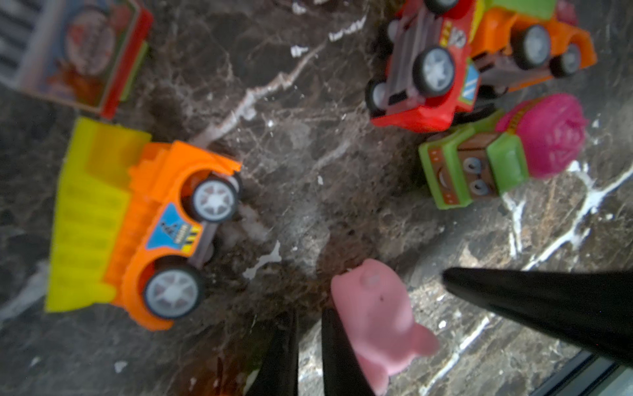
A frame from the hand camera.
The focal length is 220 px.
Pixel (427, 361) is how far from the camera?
approximately 4.9 inches
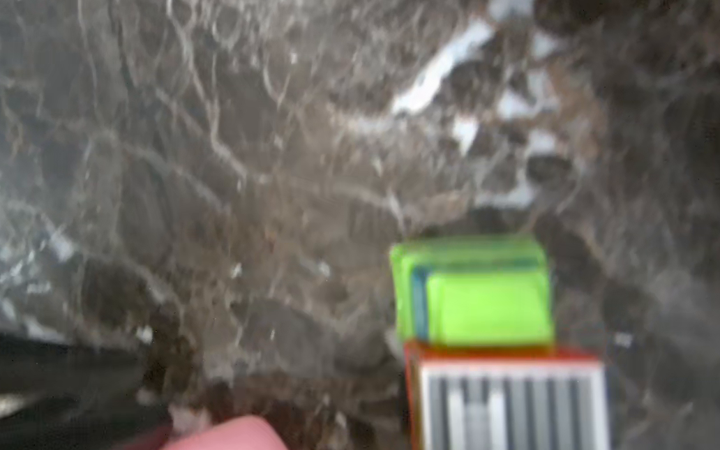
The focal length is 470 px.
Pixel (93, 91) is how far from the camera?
approximately 4.7 inches
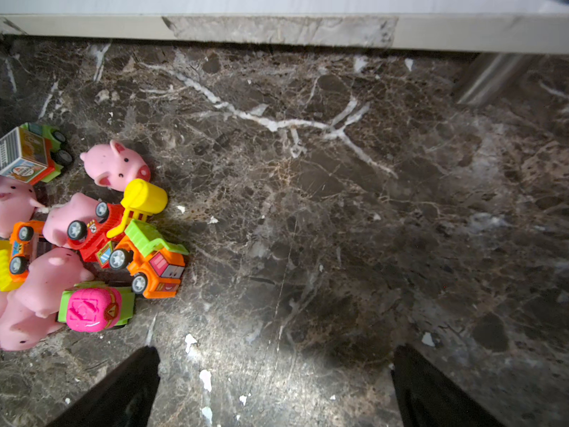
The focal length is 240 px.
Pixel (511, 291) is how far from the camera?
approximately 5.2 inches
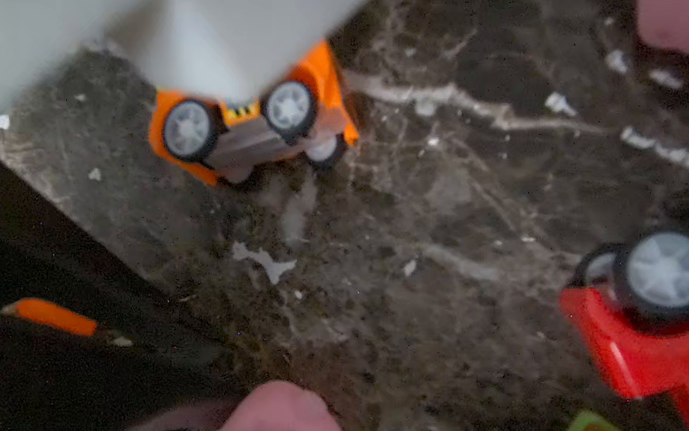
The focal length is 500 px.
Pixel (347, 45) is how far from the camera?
approximately 5.3 inches
